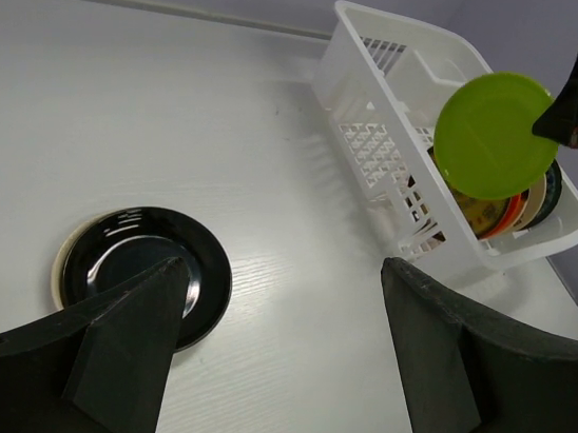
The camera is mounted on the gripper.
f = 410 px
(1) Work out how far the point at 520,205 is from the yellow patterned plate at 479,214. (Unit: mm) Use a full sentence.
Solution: The Euclidean distance from the point at 520,205 to the yellow patterned plate at 479,214 measures 51 millimetres.
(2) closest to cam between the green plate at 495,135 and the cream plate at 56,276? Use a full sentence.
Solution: Depth-wise, of the green plate at 495,135 and the cream plate at 56,276, the nearer is the cream plate.
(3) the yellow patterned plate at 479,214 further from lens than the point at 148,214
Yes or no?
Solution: Yes.
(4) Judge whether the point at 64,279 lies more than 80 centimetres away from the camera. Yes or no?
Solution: No.
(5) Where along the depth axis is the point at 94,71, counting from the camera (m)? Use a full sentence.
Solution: In camera coordinates, the point at 94,71 has a depth of 0.509 metres.
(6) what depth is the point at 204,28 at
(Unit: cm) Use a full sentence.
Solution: Looking through the camera, the point at 204,28 is about 64.5 centimetres away.
